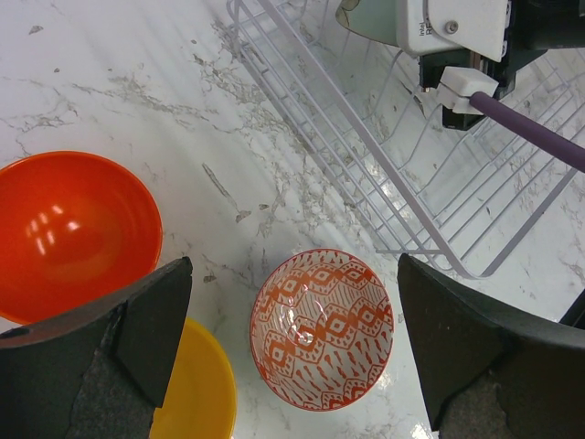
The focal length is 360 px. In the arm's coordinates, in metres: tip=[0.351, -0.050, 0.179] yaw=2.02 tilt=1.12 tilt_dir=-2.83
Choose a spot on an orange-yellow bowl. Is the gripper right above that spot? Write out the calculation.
Orange-yellow bowl: pixel (201, 384)
Going straight down, the gripper lands at: (241, 283)
Gap right in the picture ≈ -0.032 m
Gap up in the picture ≈ -0.070 m
Picture right, in the arm's axes = (cos(yaw), sin(yaw)) = (cos(2.02), sin(2.02)) = (-0.434, 0.901)
Picture up, in the arm's axes = (-sin(yaw), cos(yaw)) = (-0.901, -0.434)
Move = gap right * picture right + gap up * picture up = -0.032 * (-0.434, 0.901) + (-0.070) * (-0.901, -0.434) = (0.077, 0.002) m
Target = tip + move = (0.351, -0.050) + (0.077, 0.002) = (0.428, -0.048) m
Distance to move = sqrt(0.077^2 + 0.002^2) = 0.077 m
Lined up (within 0.02 m)? 0.077 >= 0.02, so no
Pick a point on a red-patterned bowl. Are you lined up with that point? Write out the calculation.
Red-patterned bowl: pixel (322, 327)
Going straight down, the gripper lands at: (241, 283)
Gap right in the picture ≈ 0.070 m
Gap up in the picture ≈ -0.038 m
Picture right, in the arm's axes = (cos(yaw), sin(yaw)) = (cos(2.02), sin(2.02)) = (-0.434, 0.901)
Picture up, in the arm's axes = (-sin(yaw), cos(yaw)) = (-0.901, -0.434)
Move = gap right * picture right + gap up * picture up = 0.070 * (-0.434, 0.901) + (-0.038) * (-0.901, -0.434) = (0.004, 0.080) m
Target = tip + move = (0.351, -0.050) + (0.004, 0.080) = (0.355, 0.030) m
Distance to move = sqrt(0.004^2 + 0.080^2) = 0.080 m
Lined up (within 0.02 m)? 0.080 >= 0.02, so no
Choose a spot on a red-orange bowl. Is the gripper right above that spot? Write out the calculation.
Red-orange bowl: pixel (73, 229)
Going straight down, the gripper lands at: (241, 283)
Gap right in the picture ≈ -0.125 m
Gap up in the picture ≈ 0.036 m
Picture right, in the arm's axes = (cos(yaw), sin(yaw)) = (cos(2.02), sin(2.02)) = (-0.434, 0.901)
Picture up, in the arm's axes = (-sin(yaw), cos(yaw)) = (-0.901, -0.434)
Move = gap right * picture right + gap up * picture up = -0.125 * (-0.434, 0.901) + 0.036 * (-0.901, -0.434) = (0.022, -0.128) m
Target = tip + move = (0.351, -0.050) + (0.022, -0.128) = (0.373, -0.178) m
Distance to move = sqrt(0.022^2 + (-0.128)^2) = 0.130 m
Lined up (within 0.02 m)? 0.130 >= 0.02, so no
